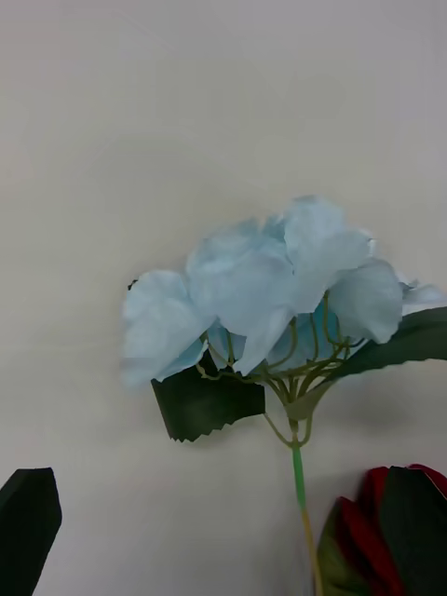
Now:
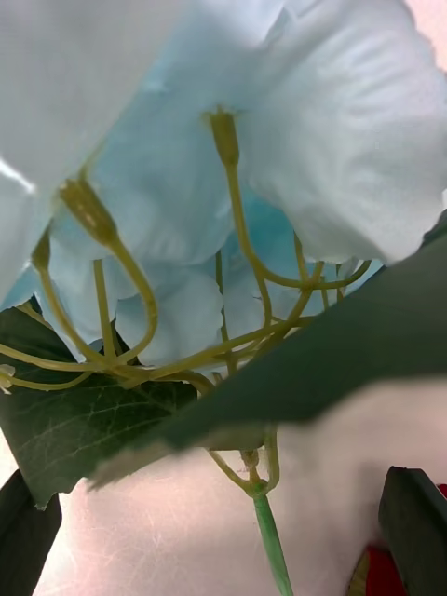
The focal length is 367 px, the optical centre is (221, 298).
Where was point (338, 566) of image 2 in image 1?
[319, 512]
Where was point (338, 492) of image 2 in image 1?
[324, 466]
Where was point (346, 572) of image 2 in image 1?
[324, 516]
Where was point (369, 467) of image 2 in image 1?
[342, 452]
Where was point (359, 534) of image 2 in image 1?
[333, 493]
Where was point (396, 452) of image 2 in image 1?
[358, 445]
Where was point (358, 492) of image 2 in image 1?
[335, 467]
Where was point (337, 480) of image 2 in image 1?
[324, 459]
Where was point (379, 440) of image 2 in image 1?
[349, 437]
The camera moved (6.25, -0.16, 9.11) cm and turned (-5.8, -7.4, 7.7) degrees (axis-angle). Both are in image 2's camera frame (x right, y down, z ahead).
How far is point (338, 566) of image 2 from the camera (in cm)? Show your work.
In image 1: (319, 512)
Lens distortion: too large to triangulate
Depth ≈ 13.6 cm
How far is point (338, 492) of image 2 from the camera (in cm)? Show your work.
In image 1: (324, 466)
Lens distortion: small
Corrected for the turn = (324, 466) rotated by (5.8, 7.4, -7.7) degrees = (392, 412)
Disparity in y = 412 - 492 = -80 px
Pixels from centre = 412 - 298 = 114 px
Depth = (focal length × move down - pixels from centre × move ahead) / disparity = (367 × (-0.16) - 114 × 9.11) / (-80) = (-58.72 - 1038.54) / (-80) = -1097.26 / (-80) = 13.7 cm
